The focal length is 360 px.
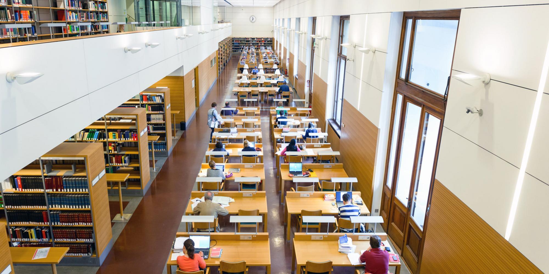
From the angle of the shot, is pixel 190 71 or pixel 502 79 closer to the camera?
pixel 502 79

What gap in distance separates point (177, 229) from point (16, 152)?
13.0 feet

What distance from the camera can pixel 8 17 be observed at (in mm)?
9055

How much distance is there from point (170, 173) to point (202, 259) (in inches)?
209

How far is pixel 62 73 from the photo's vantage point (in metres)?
4.78

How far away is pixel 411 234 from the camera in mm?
6148

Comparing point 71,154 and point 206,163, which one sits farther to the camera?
point 206,163

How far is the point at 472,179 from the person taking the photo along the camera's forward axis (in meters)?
4.11

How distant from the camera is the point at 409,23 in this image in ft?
21.1

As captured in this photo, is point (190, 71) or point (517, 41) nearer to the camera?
point (517, 41)

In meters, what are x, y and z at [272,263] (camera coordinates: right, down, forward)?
(-0.04, 2.23, 6.36)

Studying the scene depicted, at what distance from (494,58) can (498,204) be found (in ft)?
4.94

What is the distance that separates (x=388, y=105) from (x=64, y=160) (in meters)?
5.94

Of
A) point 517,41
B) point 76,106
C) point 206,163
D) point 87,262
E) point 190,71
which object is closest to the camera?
point 517,41

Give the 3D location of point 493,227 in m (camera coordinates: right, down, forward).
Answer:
(2.26, 0.94, 3.73)

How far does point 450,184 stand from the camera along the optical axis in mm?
4625

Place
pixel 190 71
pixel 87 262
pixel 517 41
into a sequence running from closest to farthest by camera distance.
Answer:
pixel 517 41
pixel 87 262
pixel 190 71

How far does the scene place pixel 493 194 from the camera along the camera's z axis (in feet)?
12.2

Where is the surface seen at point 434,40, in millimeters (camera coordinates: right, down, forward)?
(2469, -1496, 5578)

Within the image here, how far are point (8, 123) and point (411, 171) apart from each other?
5818 millimetres

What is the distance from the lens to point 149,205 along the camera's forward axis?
8336 millimetres

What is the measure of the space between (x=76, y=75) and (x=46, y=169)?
69.7 inches

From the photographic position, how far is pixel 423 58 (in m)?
5.91
